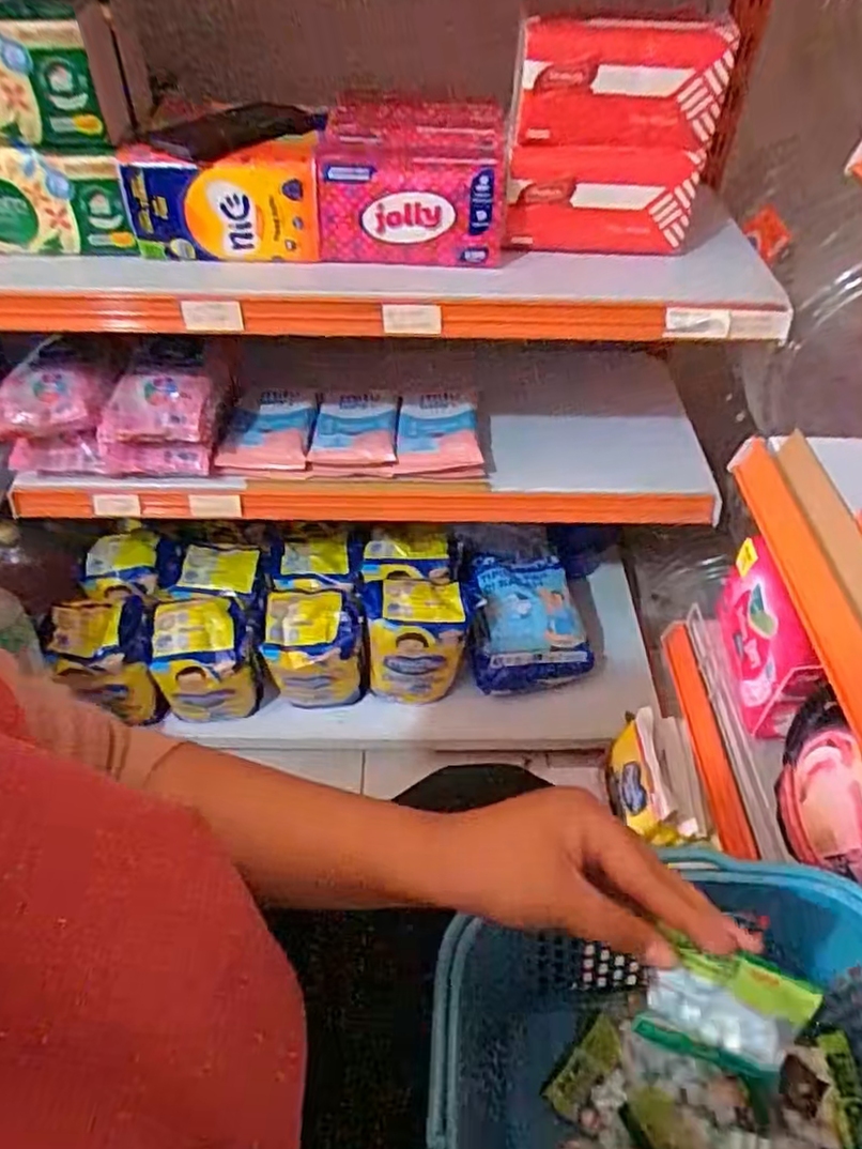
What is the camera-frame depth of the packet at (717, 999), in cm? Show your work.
Edges: (649, 980), (802, 1031)
True span across the view ≈ 7.8 cm
Apparent span = √((802 - 649)² + (1031 - 980)²) = 161 px
Focal length ≈ 730 px
Depth = focal length × true span / apparent span = 730 × 7.8 / 161 = 35.4 cm
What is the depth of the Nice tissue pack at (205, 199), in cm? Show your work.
Edges: (124, 201), (316, 195)
True span across the view ≈ 20.0 cm
Apparent span = √((316 - 124)² + (201 - 195)²) = 192 px
Depth = focal length × true span / apparent span = 730 × 20.0 / 192 = 76.0 cm
